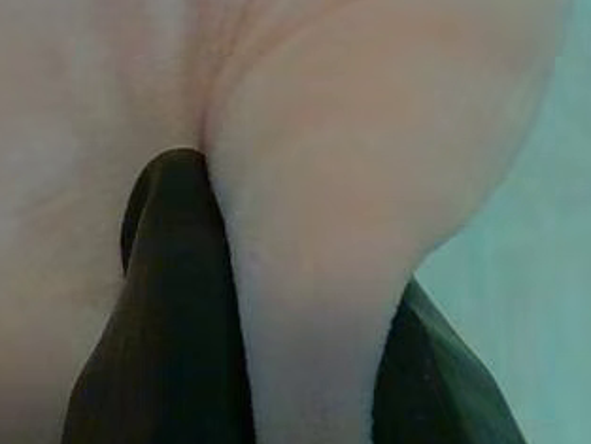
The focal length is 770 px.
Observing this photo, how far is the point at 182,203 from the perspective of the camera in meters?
0.073

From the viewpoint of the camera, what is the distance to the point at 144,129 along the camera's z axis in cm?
9.6

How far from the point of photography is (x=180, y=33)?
0.096 meters

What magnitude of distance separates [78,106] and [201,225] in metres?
0.036

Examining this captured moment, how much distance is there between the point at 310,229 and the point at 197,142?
0.096 ft

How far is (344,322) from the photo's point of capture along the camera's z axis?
0.064m

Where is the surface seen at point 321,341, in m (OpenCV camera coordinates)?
(0.002, 0.009, 0.062)

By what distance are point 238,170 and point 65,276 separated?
0.100ft

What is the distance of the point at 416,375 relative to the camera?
63 millimetres

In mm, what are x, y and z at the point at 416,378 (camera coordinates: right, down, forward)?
(9, 12, 63)

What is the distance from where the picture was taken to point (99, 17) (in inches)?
3.82

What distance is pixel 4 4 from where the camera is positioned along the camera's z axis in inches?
3.76

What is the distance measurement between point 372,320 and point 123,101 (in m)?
0.049

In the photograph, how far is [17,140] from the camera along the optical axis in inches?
3.74

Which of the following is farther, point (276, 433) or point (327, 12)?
point (327, 12)

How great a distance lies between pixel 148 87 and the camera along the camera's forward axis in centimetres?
9.6

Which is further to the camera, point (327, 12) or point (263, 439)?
point (327, 12)

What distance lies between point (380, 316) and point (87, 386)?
2.4 cm

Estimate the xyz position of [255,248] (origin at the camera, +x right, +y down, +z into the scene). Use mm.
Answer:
(-4, 2, 67)
